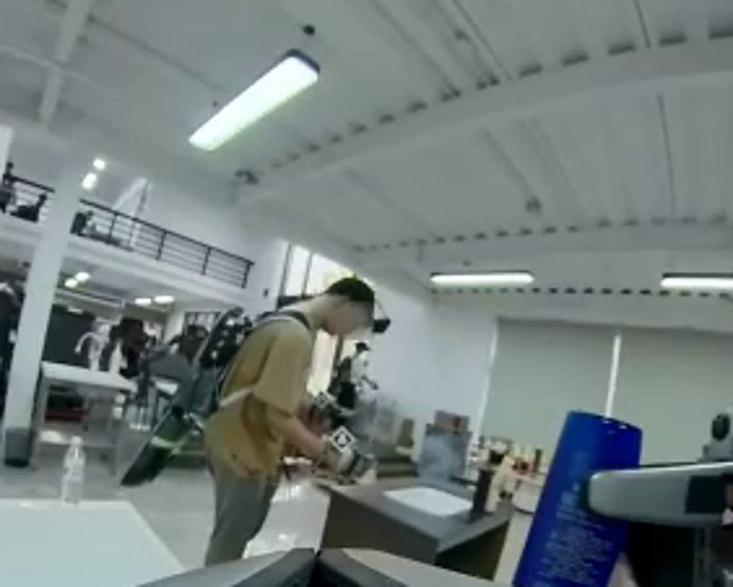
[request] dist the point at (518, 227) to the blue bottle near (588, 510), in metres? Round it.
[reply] 3.8m
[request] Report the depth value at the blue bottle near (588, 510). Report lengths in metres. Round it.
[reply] 0.2m
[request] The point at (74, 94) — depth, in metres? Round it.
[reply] 2.4m
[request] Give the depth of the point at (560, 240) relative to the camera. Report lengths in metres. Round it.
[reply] 3.6m
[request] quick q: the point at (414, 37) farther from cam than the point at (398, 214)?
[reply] no
